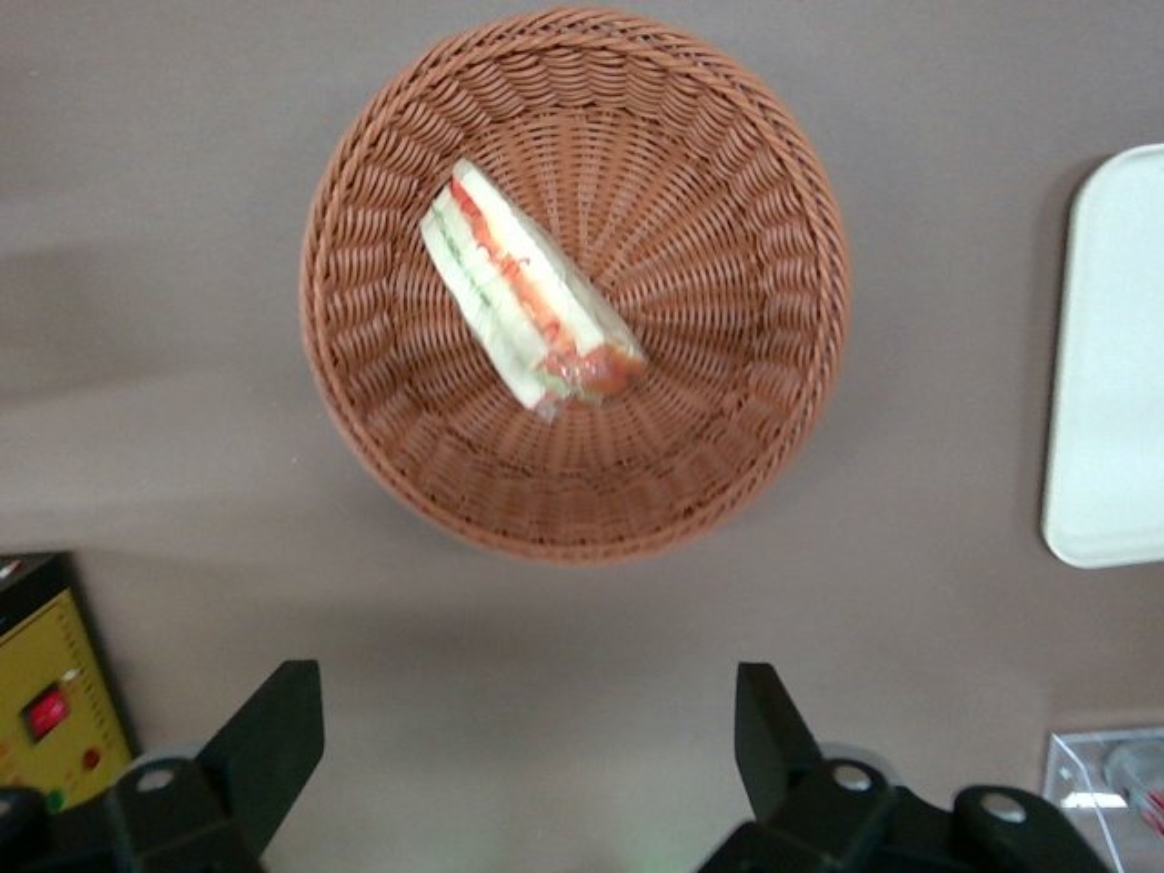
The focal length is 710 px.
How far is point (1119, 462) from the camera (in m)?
0.46
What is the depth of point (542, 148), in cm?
38.6
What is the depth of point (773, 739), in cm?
11.6
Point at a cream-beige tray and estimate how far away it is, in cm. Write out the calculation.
Location: (1108, 364)
Endpoints: (1103, 164), (1103, 566)
Size in the image = 566 - 164 = 402 px
Actual size ≈ 26.0 cm
Depth = focal length * actual size / size in the image = 710 * 26.0 / 402 = 45.9 cm
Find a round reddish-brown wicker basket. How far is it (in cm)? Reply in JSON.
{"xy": [728, 419], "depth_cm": 42.9}
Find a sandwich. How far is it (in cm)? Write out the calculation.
Location: (530, 301)
Endpoints: (474, 333), (563, 255)
Size in the image = sqrt((563 - 474)^2 + (333 - 255)^2) = 118 px
Actual size ≈ 5.5 cm
Depth = focal length * actual size / size in the image = 710 * 5.5 / 118 = 33.1 cm
